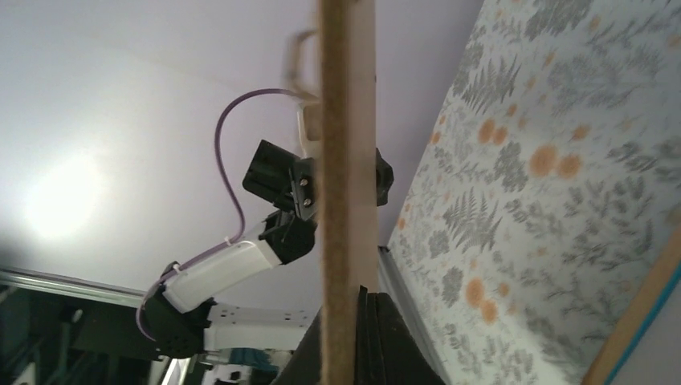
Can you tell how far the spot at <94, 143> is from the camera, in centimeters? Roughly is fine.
Around 73 cm.
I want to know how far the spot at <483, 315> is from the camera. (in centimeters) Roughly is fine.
44 cm from the camera.
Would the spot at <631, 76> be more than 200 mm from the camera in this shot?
yes
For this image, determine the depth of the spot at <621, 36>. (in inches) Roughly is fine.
About 14 in from the camera.
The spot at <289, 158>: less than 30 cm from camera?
no
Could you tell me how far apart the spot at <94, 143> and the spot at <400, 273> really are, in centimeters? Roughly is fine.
Approximately 71 cm.
